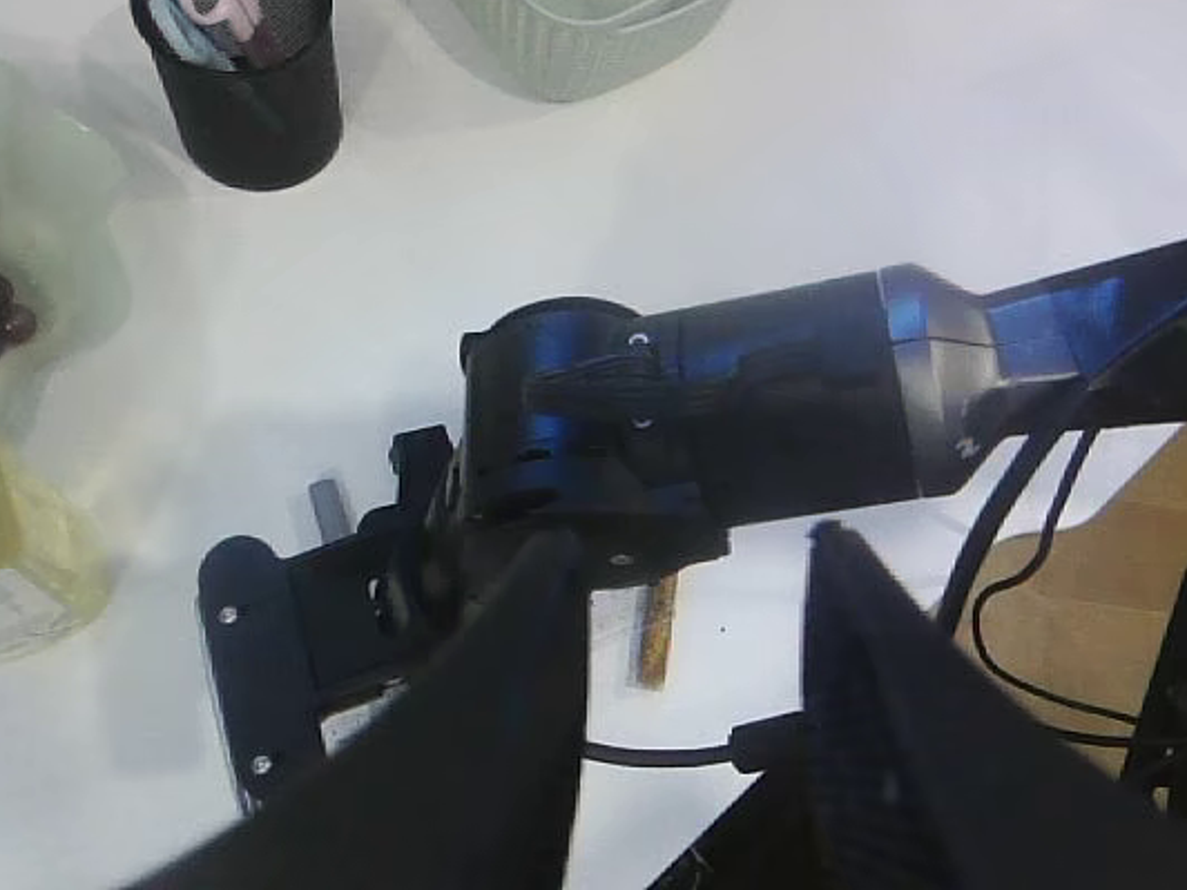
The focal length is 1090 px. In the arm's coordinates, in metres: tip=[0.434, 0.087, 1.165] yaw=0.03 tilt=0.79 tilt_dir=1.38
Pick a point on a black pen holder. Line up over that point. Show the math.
Black pen holder: pixel (239, 74)
Where the gripper would land: (486, 740)
Gap right in the picture ≈ -0.132 m
Gap up in the picture ≈ 0.263 m
Picture right, in the arm's axes = (cos(yaw), sin(yaw)) = (cos(0.03), sin(0.03)) = (1.000, 0.030)
Picture up, in the arm's axes = (-sin(yaw), cos(yaw)) = (-0.030, 1.000)
Move = gap right × picture right + gap up × picture up = -0.132 × (1.000, 0.030) + 0.263 × (-0.030, 1.000) = (-0.140, 0.259) m
Goal = tip + move = (0.434, 0.087) + (-0.140, 0.259) = (0.294, 0.346) m
Distance to move = √((-0.140)² + 0.259²) = 0.294 m
Lined up before moving (within 0.02 m)? 0.294 ≥ 0.02, so no
